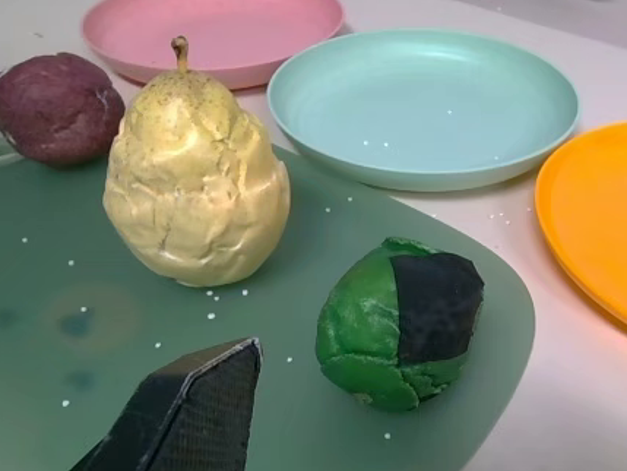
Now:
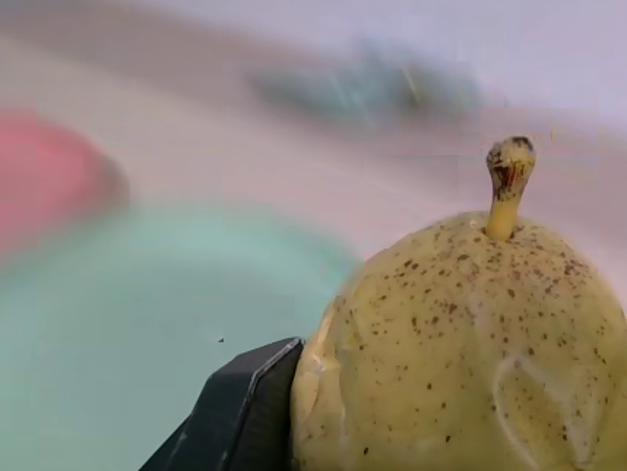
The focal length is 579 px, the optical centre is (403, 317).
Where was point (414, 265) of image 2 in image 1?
moved
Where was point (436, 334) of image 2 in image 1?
moved
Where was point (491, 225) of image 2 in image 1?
moved
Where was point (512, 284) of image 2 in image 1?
moved
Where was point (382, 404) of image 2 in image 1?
moved
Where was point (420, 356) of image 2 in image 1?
moved
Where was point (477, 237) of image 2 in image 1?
moved
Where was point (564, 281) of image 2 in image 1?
moved
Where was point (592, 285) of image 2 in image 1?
moved
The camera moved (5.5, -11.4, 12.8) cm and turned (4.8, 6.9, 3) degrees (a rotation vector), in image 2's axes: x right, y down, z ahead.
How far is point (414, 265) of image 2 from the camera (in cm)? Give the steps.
Same point in image 1: it moved, so can't triangulate
Depth by eye ~ 8.1 cm
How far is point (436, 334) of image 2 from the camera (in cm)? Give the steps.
Same point in image 1: it moved, so can't triangulate
Depth by eye ~ 7.3 cm
